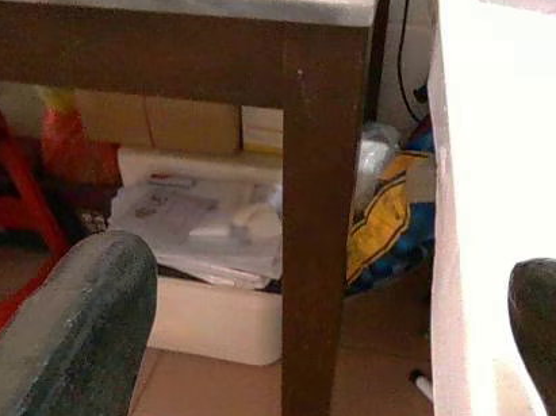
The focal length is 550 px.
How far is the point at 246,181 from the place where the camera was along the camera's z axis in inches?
39.49

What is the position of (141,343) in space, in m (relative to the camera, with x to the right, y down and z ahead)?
(-0.023, 0.023, 0.093)

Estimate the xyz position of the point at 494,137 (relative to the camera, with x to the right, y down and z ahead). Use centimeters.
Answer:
(8.4, -2.7, 21.0)

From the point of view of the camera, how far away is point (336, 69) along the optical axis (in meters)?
0.402

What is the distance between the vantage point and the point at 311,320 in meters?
0.582

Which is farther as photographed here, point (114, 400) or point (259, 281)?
point (259, 281)

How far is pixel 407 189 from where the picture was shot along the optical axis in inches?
28.95

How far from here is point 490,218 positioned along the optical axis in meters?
0.166

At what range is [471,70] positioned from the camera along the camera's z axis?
26.9 centimetres

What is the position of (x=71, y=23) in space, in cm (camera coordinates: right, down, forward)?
(-16.0, -14.3, 43.7)

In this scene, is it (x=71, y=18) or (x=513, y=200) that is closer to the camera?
(x=513, y=200)

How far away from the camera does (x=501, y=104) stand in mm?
235

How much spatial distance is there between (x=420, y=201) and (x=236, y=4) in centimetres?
44.1

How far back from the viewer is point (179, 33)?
16.36 inches

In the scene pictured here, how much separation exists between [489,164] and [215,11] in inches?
10.04

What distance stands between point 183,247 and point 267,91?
482 mm

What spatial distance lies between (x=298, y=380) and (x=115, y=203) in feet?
1.597

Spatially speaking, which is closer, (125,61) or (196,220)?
(125,61)

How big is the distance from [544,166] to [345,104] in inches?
9.47

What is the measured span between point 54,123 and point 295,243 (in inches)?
30.98

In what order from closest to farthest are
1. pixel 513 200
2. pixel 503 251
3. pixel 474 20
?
pixel 503 251
pixel 513 200
pixel 474 20

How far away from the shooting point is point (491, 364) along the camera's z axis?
4.66 inches

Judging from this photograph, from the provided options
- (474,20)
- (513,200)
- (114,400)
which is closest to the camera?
(114,400)
